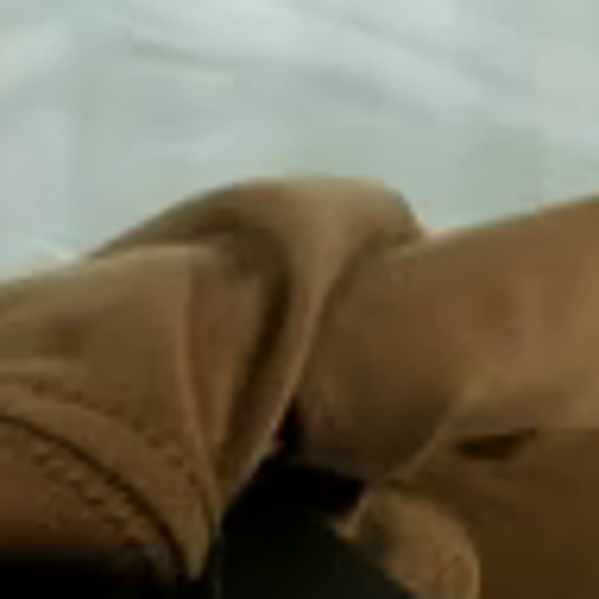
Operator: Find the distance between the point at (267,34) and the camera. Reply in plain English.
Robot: Somewhere near 452 mm.
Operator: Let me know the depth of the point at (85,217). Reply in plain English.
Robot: Estimated at 397 mm.
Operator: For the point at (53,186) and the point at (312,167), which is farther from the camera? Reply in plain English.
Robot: The more distant is the point at (312,167).
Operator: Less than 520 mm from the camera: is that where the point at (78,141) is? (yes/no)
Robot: Yes.
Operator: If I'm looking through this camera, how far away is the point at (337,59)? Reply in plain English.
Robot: 469 mm or so.
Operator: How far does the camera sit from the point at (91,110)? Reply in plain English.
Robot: About 405 mm.
